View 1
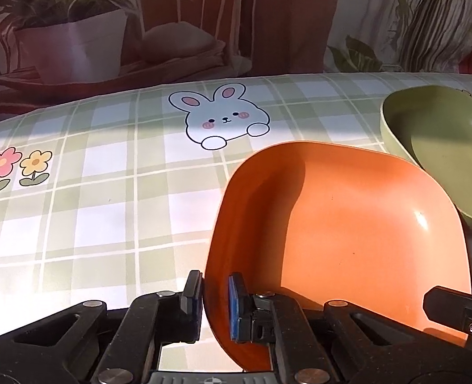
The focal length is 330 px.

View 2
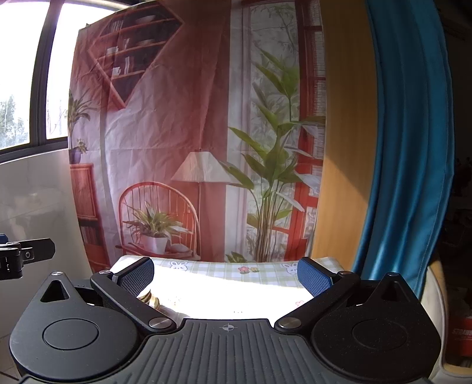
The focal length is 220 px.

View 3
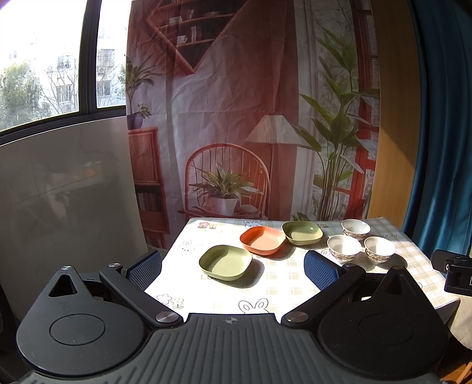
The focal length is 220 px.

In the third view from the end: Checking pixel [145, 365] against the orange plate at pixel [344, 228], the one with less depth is pixel [145, 365].
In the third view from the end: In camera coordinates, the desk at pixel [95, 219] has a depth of 19.9 centimeters.
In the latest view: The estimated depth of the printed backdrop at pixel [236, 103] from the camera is 82.0 centimeters.
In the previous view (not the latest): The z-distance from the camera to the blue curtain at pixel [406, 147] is 48.7 centimeters.
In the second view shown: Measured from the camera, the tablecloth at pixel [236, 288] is 74.2 centimeters away.
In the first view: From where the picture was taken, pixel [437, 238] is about 16.3 centimeters away.
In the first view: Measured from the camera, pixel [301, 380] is 5.7 centimeters away.
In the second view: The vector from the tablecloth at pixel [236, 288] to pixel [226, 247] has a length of 29.1 centimeters.
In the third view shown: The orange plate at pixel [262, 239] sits 74.8 centimeters from the camera.
